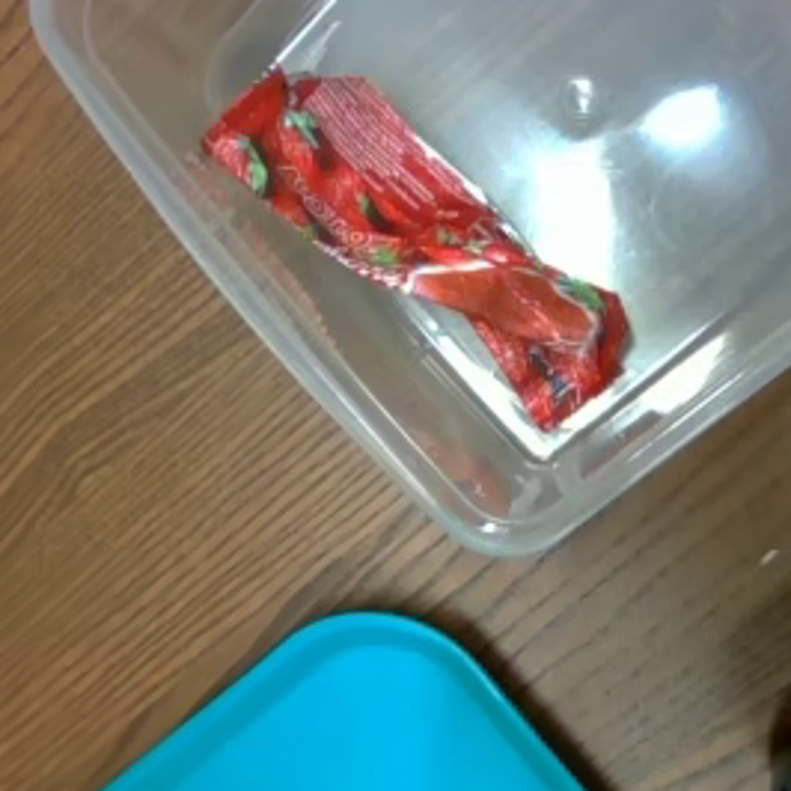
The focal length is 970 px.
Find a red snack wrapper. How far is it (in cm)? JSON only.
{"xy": [313, 141], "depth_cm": 27.3}
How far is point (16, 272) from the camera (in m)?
0.354
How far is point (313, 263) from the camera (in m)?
0.304
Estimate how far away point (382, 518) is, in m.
0.335
